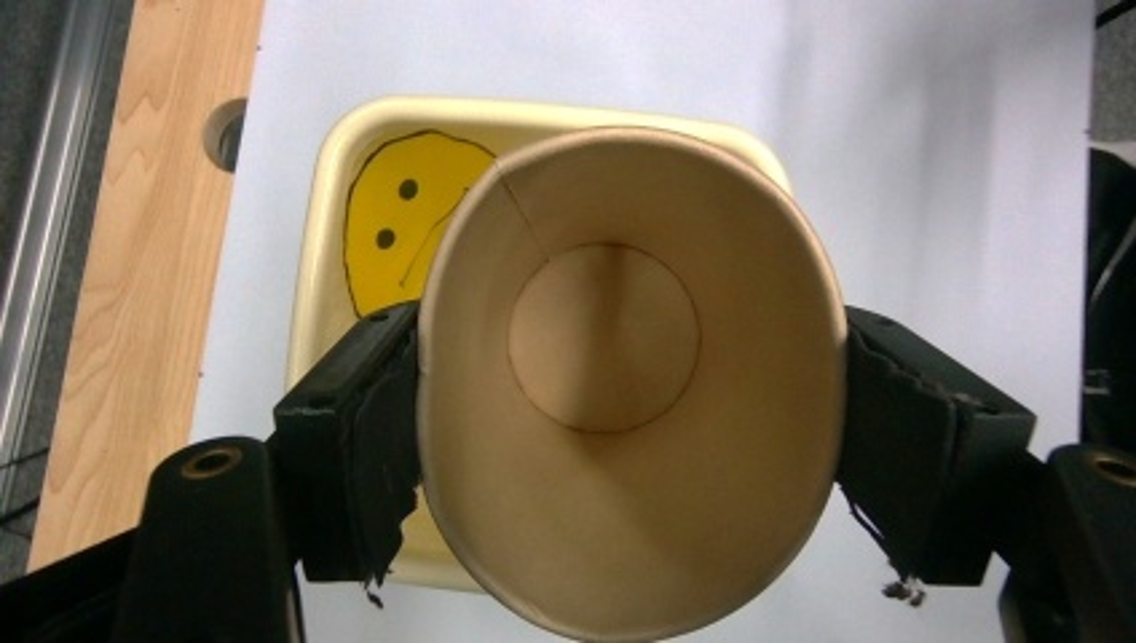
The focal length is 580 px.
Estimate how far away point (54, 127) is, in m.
1.09
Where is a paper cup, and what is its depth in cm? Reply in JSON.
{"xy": [622, 373], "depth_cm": 15.9}
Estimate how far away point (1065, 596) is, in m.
0.06
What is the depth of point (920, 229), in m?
0.33
